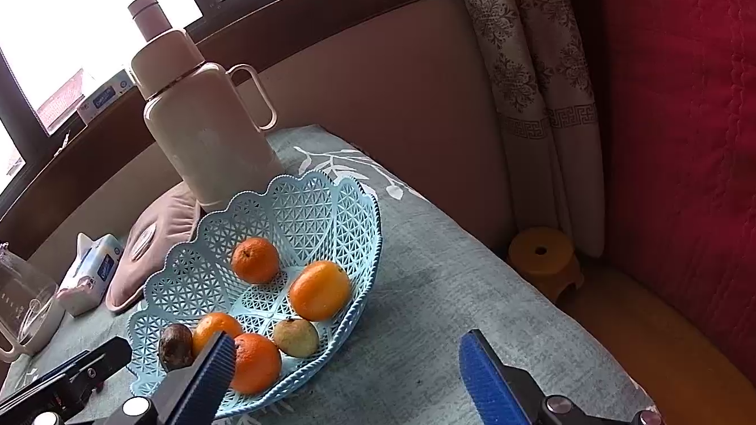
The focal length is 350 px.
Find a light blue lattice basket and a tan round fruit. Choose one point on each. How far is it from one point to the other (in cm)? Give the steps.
Light blue lattice basket: at (312, 217), depth ≈ 29.2 cm
Tan round fruit: at (296, 337), depth ≈ 20.6 cm
Gap across the image ≈ 8.0 cm
Depth gap = 29.2 − 20.6 = 8.6 cm
Total distance = √(gap across the image² + depth gap²) = √(8.0² + 8.6²) = 11.7 cm
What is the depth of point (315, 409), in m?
0.188
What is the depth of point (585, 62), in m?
0.571
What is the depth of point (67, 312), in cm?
47.6
